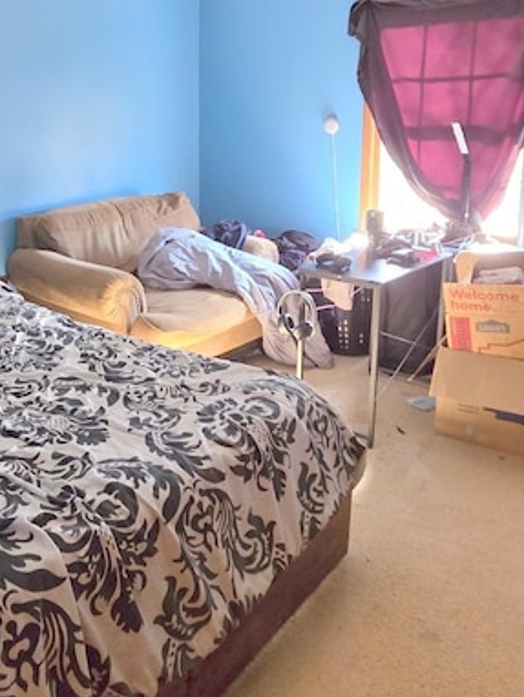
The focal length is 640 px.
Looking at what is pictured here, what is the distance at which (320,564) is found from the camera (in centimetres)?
211

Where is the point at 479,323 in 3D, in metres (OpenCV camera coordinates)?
(0.92, -0.14, 2.85)

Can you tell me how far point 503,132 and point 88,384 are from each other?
2.84 metres

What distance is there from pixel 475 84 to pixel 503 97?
17 centimetres

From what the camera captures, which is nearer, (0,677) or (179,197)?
(0,677)

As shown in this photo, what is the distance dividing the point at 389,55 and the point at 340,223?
1.14 metres

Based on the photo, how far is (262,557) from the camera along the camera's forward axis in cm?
171

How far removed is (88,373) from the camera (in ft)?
6.65

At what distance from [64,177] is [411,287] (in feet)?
7.20

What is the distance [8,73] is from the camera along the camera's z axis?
3154mm

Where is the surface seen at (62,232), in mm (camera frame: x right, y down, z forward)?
(-1142, -674, 3500)

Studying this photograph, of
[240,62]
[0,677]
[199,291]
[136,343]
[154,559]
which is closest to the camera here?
[0,677]

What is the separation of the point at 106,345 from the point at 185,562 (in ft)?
3.21

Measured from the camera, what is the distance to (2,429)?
168 cm

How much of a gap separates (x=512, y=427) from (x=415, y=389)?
0.76 metres

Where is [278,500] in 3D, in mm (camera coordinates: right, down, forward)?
(33, 369, 1779)

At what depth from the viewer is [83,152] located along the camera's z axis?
3.75 meters

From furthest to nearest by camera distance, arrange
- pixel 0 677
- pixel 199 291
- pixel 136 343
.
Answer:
1. pixel 199 291
2. pixel 136 343
3. pixel 0 677

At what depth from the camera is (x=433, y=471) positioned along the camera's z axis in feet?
9.33

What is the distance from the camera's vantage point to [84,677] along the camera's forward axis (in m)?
1.27

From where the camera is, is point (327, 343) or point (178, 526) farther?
point (327, 343)

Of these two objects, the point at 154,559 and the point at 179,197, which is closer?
the point at 154,559

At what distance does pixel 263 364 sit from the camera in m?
3.77
